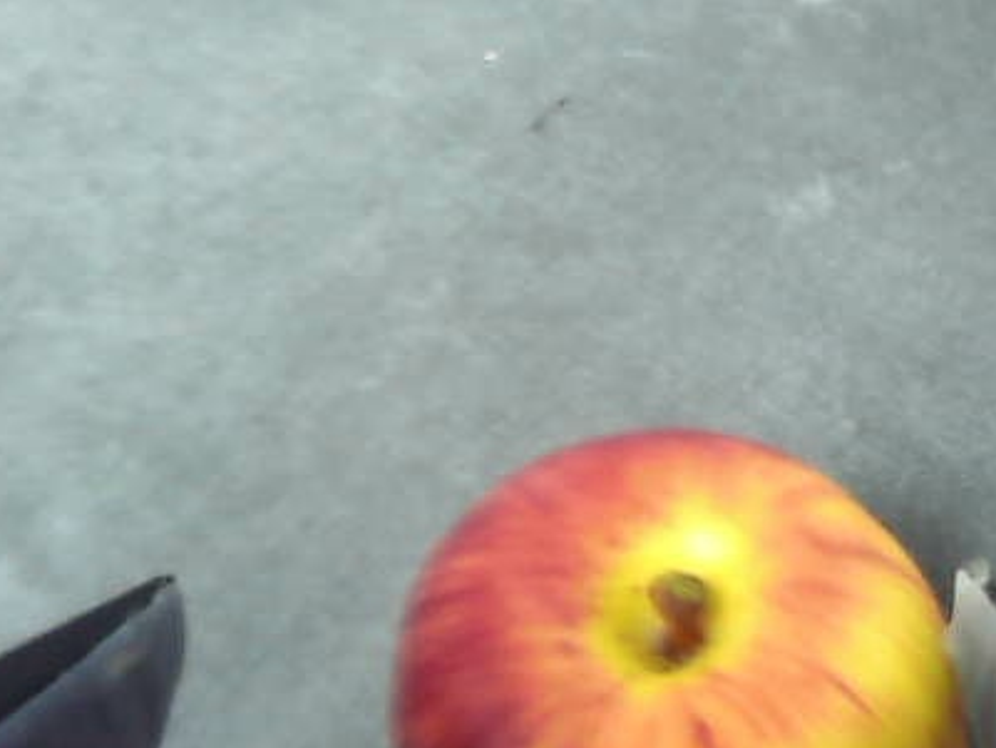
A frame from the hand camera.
Tool frame: the apple located at (x=674, y=706)'s up/down offset from the tool axis in m? Leave out the unit. Use signs: + is up.

-0.001

